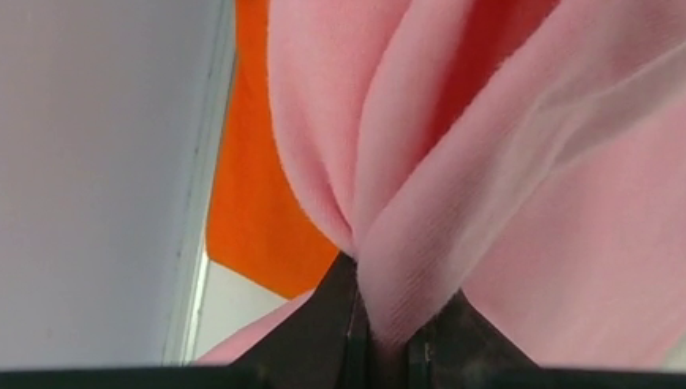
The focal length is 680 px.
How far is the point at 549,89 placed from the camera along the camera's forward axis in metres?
0.10

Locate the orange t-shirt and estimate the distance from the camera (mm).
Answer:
(260,187), 401 mm

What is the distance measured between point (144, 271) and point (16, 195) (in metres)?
0.11

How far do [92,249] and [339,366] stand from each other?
1.389 feet

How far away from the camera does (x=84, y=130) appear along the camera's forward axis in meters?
0.44

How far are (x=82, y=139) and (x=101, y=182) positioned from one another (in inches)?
1.30

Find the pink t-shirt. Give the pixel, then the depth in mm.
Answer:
[552, 76], 96 mm

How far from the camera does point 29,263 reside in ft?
1.43

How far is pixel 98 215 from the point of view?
18.38 inches

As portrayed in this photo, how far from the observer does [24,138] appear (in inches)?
16.33

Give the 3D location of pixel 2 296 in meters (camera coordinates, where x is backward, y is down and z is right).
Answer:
(-0.428, 0.061, -0.203)

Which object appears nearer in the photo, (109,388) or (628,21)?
(109,388)

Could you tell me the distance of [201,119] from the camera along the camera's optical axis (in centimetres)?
49.6

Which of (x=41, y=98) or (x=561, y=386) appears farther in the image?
(x=41, y=98)

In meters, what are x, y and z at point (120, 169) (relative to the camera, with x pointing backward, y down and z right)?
(-0.473, -0.017, -0.148)

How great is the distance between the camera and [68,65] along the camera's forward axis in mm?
426

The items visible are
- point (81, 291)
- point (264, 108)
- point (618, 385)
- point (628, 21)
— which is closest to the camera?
point (618, 385)

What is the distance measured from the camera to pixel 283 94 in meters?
0.13

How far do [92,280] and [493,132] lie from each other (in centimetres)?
42.8
